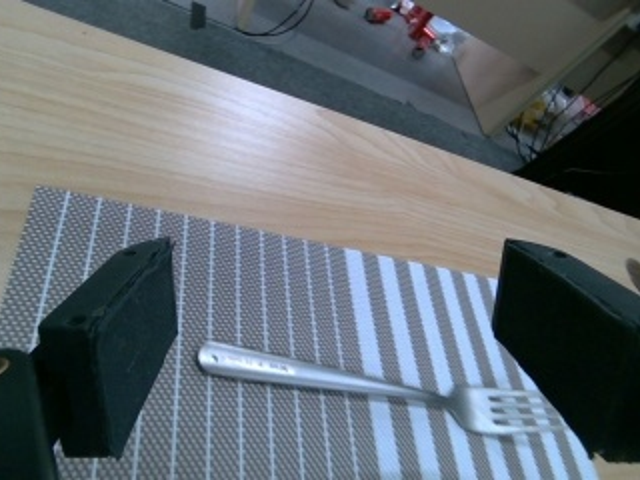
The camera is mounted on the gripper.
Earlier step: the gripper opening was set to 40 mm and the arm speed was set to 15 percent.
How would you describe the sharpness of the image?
Slightly soft and grainy.
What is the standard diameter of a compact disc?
A standard compact disc has a diameter of 12 centimetres.
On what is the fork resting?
The fork is resting on a striped placemat.
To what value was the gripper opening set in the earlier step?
The gripper opening was set to 40 mm.
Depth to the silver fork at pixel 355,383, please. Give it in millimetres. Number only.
201
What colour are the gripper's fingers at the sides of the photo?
The gripper's fingers are black.
